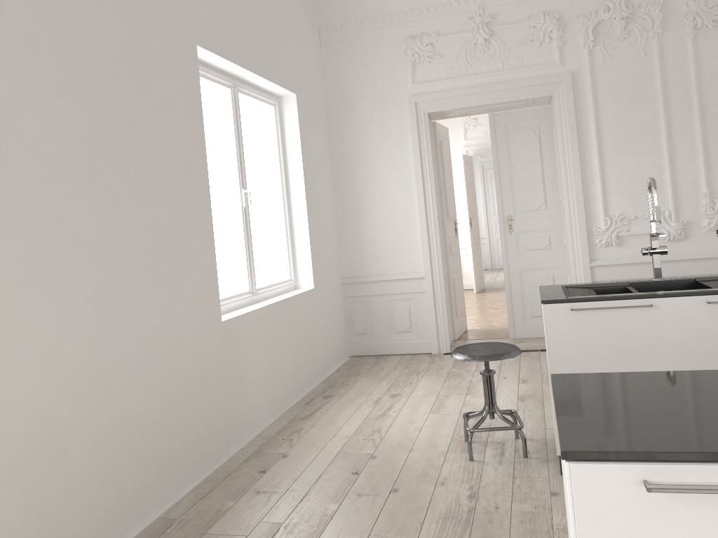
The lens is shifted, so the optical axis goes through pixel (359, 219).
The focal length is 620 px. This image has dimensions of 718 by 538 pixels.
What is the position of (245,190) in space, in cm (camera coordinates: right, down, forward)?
(-88, -22, 478)

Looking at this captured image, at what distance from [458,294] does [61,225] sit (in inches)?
200

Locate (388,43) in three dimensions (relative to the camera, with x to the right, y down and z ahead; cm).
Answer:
(30, -179, 631)

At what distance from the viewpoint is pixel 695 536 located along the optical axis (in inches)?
43.6

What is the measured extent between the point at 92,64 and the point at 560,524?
2.96 meters

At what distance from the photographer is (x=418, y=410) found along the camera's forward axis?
4.41 meters

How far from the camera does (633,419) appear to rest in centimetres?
130

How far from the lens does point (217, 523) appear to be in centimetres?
294

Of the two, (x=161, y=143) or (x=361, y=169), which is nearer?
(x=161, y=143)

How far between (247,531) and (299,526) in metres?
0.24

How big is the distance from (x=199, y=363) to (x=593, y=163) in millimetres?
4051

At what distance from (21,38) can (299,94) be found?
3300 mm

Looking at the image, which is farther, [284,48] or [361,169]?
[361,169]

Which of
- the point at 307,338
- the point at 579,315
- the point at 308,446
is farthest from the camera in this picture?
the point at 307,338

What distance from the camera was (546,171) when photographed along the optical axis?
6469mm

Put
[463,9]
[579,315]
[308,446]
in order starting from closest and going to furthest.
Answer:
[579,315] < [308,446] < [463,9]

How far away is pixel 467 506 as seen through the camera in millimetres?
2885

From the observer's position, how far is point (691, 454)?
1114 millimetres

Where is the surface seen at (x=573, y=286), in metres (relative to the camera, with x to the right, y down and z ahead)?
(1.23, 0.39, 3.56)

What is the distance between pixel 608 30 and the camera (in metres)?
5.75

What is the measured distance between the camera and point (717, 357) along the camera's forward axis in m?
2.92

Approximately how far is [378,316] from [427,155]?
1716 mm

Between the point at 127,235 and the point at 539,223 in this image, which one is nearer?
the point at 127,235
